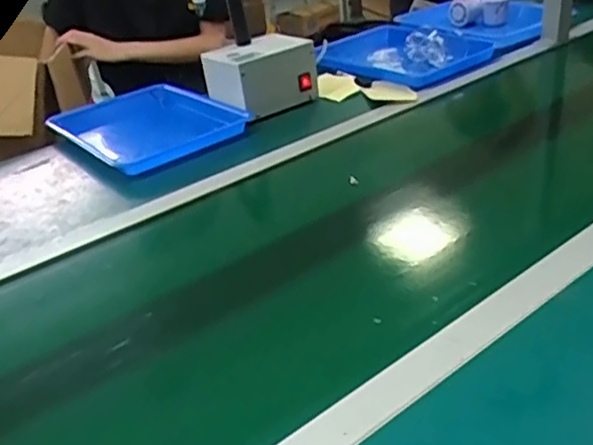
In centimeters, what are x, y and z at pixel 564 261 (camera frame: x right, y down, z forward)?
(28.3, 4.1, 66.0)

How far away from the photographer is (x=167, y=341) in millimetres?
597

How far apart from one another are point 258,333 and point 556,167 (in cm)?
120.9

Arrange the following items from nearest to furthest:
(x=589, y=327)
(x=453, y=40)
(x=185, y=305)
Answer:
(x=589, y=327) → (x=185, y=305) → (x=453, y=40)

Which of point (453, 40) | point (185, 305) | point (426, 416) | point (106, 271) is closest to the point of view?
point (426, 416)

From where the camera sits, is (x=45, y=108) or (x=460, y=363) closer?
(x=460, y=363)

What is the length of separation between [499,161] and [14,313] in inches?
44.51

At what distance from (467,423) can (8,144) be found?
1034 mm

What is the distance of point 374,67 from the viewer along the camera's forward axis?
3.871 feet

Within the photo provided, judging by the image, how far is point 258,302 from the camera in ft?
2.014

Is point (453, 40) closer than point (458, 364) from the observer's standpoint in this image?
No

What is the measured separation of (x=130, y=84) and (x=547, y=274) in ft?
3.718

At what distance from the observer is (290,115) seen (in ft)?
3.443

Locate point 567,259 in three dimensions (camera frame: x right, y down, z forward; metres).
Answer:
(0.288, 0.039, 0.664)

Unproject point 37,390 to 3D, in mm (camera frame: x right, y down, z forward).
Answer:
(-244, 158, 587)

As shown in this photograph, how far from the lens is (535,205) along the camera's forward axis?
5.540 ft

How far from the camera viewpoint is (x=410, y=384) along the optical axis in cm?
50.7

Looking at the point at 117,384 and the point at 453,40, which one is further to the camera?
the point at 453,40

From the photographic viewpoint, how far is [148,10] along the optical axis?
1.418 metres

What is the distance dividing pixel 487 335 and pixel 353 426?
0.546 feet

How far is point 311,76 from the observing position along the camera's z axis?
3.449 ft

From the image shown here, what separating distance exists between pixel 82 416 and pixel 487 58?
0.944 m

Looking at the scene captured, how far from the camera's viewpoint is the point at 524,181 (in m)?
1.580
